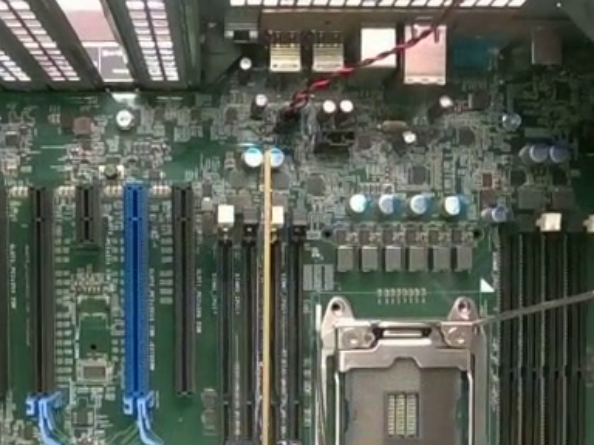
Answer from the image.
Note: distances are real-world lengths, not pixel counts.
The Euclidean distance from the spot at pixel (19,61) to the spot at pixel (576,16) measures 8.0 inches.
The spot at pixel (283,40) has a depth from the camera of 10.2 inches.
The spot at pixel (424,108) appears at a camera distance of 11.1 inches.
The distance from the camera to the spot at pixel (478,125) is 11.2 inches.
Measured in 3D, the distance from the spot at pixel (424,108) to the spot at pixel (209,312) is 5.1 inches.
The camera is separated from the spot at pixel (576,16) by 9.3 inches.
